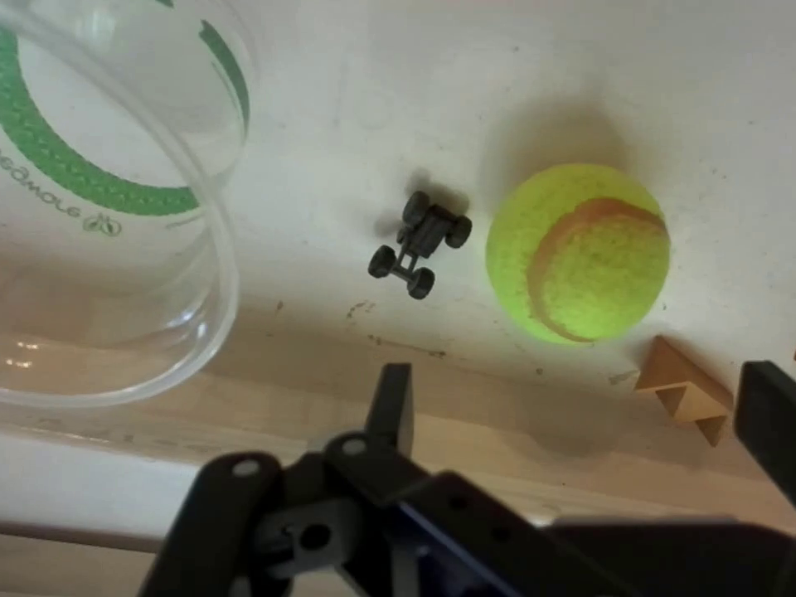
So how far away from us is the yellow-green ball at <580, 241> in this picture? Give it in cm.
Maybe 18.4 cm.
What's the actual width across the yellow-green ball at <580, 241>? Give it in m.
Maybe 0.058 m.
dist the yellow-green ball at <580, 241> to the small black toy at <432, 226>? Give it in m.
About 0.064 m, straight-line.
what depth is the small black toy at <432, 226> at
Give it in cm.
22.7 cm.
